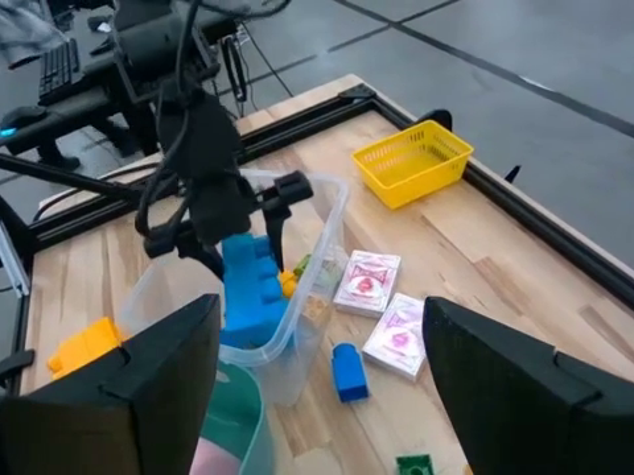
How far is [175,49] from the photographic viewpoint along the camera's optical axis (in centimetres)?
37.0

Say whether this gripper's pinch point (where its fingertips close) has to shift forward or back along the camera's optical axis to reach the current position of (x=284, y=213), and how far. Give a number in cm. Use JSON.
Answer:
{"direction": "forward", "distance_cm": 33.2}

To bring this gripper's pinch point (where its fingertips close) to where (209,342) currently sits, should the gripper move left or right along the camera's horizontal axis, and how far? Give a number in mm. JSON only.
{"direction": "left", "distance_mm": 25}

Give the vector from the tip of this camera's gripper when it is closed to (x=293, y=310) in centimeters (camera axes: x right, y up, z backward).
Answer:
(-2.4, -4.8, -28.5)

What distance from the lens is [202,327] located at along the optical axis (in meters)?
0.086

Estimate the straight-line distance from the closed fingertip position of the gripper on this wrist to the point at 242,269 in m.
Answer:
0.358

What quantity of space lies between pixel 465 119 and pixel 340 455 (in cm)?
217.0

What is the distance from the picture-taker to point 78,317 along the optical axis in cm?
63.5

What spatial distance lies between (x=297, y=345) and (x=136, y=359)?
398mm

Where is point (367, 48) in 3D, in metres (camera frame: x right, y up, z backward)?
(0.358, 1.353, -3.106)

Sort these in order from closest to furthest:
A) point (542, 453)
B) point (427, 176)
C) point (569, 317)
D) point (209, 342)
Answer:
point (542, 453) → point (209, 342) → point (569, 317) → point (427, 176)

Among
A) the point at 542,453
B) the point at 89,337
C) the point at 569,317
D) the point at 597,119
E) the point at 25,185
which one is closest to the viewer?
the point at 542,453

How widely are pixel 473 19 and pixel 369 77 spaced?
3.078 ft

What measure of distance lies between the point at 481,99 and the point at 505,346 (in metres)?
2.580

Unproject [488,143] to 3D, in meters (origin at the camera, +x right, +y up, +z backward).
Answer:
(0.814, 0.452, -2.126)

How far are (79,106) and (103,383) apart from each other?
1.255 meters

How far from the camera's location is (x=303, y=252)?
64.9cm

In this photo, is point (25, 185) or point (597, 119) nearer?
point (597, 119)

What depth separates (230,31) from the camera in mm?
1148

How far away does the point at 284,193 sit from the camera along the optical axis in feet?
1.407

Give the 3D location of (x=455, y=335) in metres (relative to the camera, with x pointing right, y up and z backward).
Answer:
(0.028, -0.020, -0.091)

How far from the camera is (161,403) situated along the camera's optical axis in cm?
6.6

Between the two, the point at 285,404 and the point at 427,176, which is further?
the point at 427,176

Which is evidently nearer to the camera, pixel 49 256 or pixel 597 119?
pixel 49 256

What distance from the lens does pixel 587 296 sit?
52.0cm

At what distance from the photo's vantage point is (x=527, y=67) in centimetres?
252.2

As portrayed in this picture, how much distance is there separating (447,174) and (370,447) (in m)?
0.411
